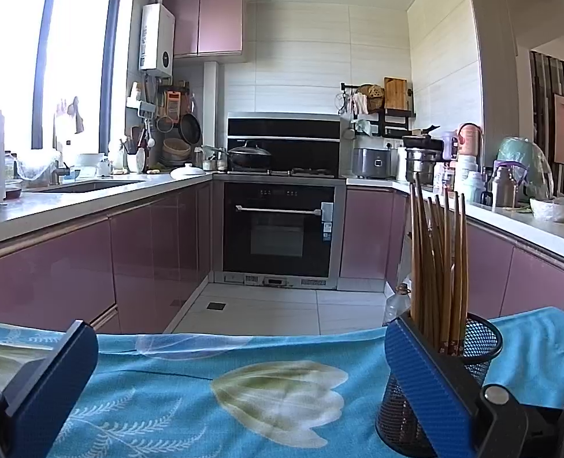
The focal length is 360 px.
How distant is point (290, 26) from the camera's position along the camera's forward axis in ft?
8.869

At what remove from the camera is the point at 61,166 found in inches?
54.18

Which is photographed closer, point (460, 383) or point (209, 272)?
point (460, 383)

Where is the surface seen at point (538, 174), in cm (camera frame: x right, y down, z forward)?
(125.3, -25.0, 137.5)

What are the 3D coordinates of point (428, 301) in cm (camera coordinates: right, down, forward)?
(12.3, 6.0, 27.5)

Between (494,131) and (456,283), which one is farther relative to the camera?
(494,131)

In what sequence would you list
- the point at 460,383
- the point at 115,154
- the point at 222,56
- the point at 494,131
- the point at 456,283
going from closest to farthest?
1. the point at 460,383
2. the point at 456,283
3. the point at 494,131
4. the point at 115,154
5. the point at 222,56

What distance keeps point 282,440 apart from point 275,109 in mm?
2857

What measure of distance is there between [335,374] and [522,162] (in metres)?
1.562

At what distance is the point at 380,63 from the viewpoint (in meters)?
2.738

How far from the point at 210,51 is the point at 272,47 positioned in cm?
55.5

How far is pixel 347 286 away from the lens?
2544 mm

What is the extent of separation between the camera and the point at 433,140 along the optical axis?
1974 millimetres

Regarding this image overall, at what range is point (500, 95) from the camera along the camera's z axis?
1.567 meters

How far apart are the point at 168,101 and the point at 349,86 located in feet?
4.944

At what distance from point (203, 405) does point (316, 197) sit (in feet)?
7.166

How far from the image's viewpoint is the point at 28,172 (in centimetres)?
121.0

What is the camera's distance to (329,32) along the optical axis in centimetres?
270.1

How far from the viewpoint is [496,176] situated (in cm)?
123.7

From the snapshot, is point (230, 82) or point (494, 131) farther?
point (230, 82)

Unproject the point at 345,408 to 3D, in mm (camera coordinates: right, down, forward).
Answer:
(62, 164, 295)

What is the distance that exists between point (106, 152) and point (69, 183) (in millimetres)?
825

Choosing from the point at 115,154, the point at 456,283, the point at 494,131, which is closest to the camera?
the point at 456,283
